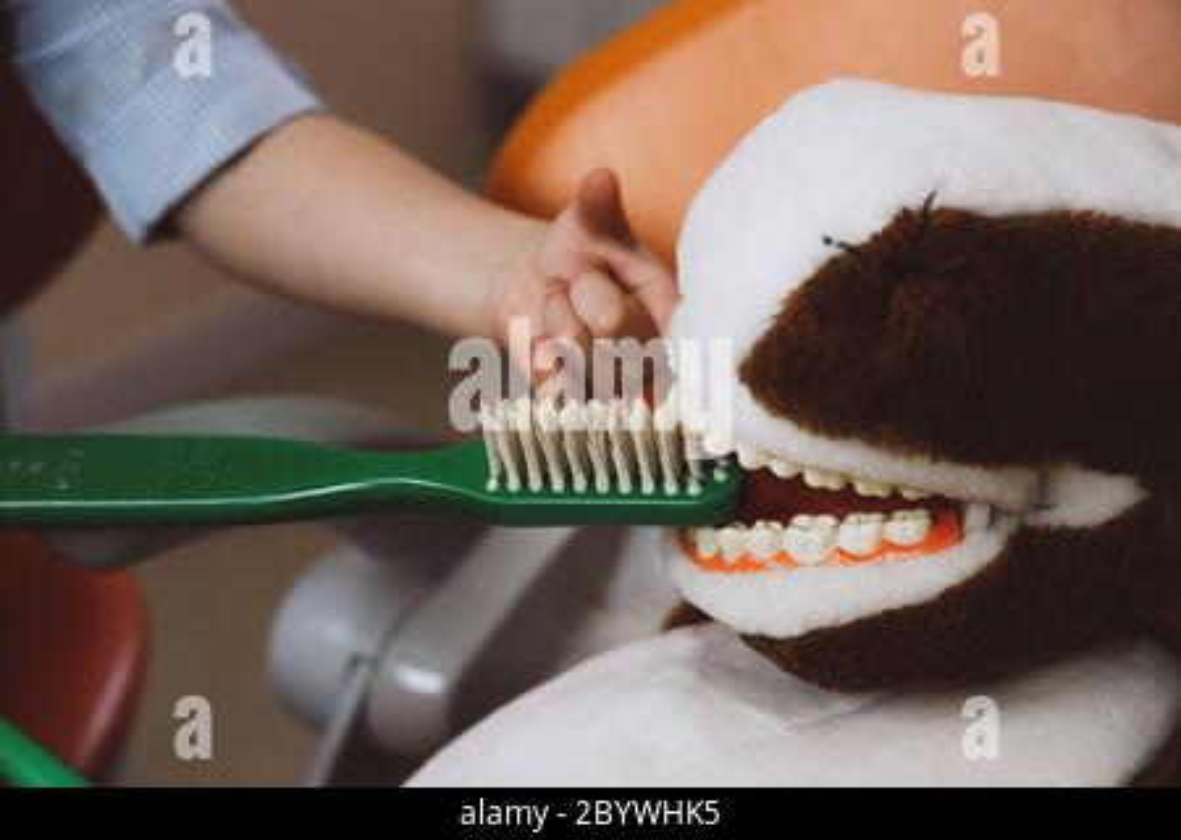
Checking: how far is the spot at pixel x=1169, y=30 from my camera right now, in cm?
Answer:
Estimated at 117.3 cm.
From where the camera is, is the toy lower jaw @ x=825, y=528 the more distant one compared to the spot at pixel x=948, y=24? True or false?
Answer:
False.
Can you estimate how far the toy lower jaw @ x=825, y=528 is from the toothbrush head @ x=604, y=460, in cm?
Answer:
9.7 cm
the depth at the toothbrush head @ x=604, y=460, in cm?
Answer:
Estimated at 107.6 cm.
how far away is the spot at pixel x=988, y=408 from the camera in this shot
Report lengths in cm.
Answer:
98.6 cm.
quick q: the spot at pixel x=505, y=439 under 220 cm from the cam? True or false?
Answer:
True.
